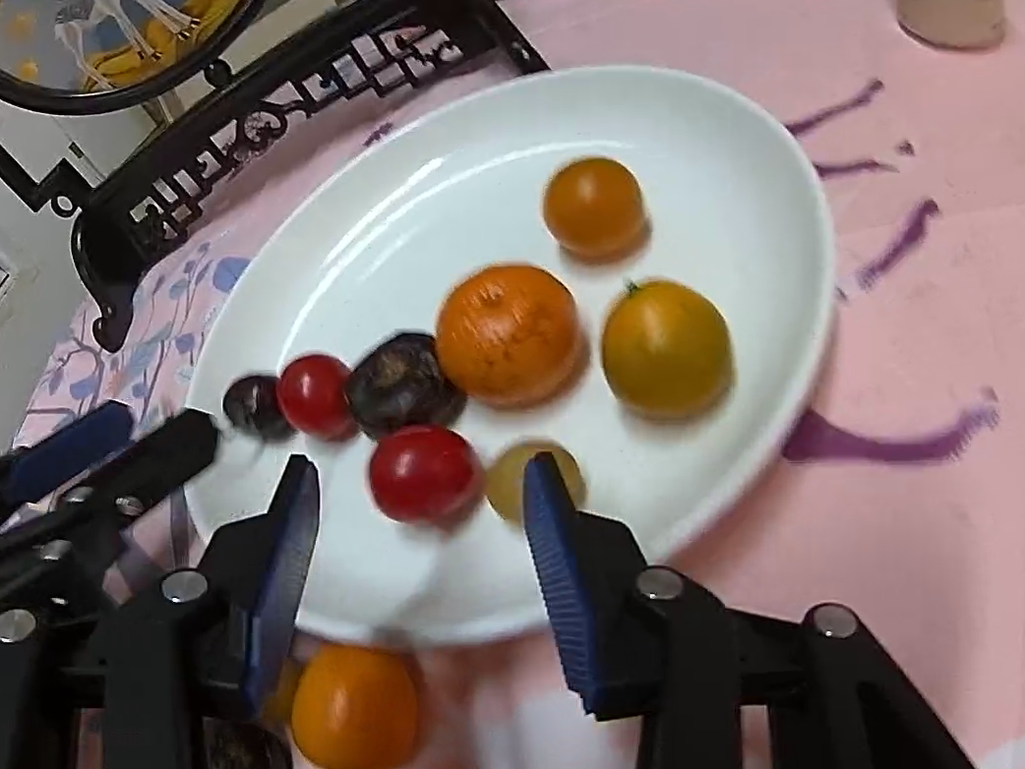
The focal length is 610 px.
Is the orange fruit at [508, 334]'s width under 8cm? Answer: yes
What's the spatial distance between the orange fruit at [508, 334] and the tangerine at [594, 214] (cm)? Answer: 5.8
